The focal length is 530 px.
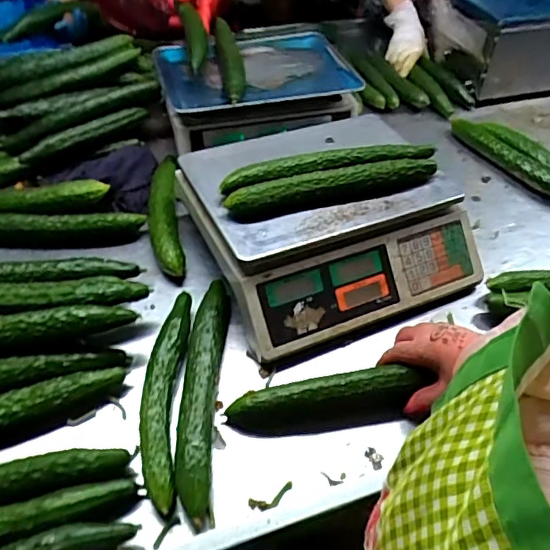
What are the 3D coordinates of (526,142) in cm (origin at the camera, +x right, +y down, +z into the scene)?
(41.7, -22.0, 87.0)

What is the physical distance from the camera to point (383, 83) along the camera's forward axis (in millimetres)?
904

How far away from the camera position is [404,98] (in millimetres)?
944

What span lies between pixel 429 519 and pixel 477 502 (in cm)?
4.4

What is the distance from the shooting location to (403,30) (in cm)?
97.1

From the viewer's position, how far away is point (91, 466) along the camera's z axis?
490 millimetres

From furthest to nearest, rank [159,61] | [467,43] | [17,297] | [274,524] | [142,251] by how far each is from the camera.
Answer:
[467,43] → [159,61] → [142,251] → [17,297] → [274,524]

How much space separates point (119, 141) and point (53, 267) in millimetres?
243

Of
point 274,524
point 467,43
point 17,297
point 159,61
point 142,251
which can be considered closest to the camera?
point 274,524

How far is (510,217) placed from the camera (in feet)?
2.604

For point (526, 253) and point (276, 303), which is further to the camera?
point (526, 253)

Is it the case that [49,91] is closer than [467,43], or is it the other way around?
[49,91]

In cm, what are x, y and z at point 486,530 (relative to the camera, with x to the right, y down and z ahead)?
(7.5, 9.0, 18.6)

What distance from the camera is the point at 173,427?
542 mm

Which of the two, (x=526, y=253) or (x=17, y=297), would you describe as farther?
(x=526, y=253)

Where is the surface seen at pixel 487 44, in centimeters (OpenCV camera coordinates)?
(36.0, -39.0, 88.9)

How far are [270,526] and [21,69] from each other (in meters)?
0.690

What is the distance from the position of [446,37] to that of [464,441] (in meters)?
0.942

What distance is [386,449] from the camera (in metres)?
0.544

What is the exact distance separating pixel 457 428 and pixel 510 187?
68.6 centimetres

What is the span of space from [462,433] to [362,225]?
399 mm

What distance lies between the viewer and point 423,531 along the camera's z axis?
0.232 m

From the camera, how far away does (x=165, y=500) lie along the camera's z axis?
0.479 m
